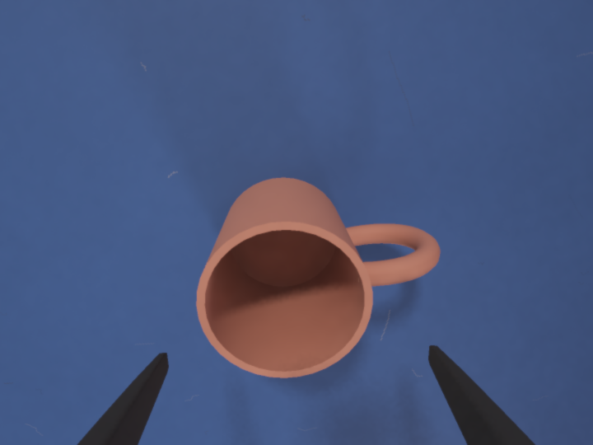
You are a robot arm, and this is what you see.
Q1. Give the distance from the end effector fingertips to the spot at pixel (553,297). Give it in metres.
A1. Close to 0.178 metres.

Q2. To center the spot at pixel (373,437) on the gripper's axis, what sideways and vertical motion is required? Give it in metres.
A2. That's 0.053 metres to the right and 0.123 metres down.

Q3. Which of the spot at pixel (214,86) and the mug sits nearer to my fingertips?
A3. I'd say the mug.

Q4. Is the spot at pixel (373,437) still farther away than 0.05 metres along the line the tool tip is pointing?
A4. Yep.

